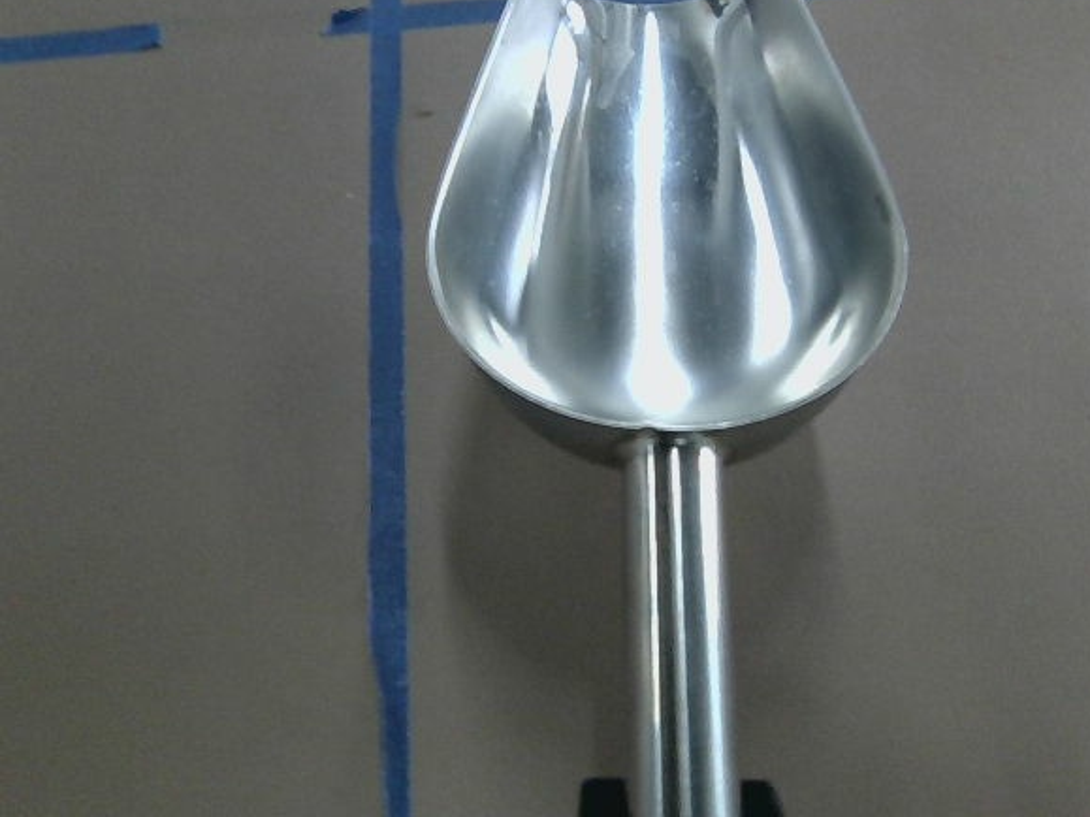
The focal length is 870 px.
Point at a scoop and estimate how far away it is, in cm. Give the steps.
Location: (667, 253)
Endpoints: (541, 427), (903, 286)
Apparent span = √((903 - 541)² + (427 - 286)²) = 388 px
True span ≈ 8.8 cm
Distance from the camera = focal length · true span / apparent span = 870 · 8.8 / 388 = 19.7 cm
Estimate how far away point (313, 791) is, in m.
0.21
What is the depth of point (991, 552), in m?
0.23
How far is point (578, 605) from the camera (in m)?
0.22
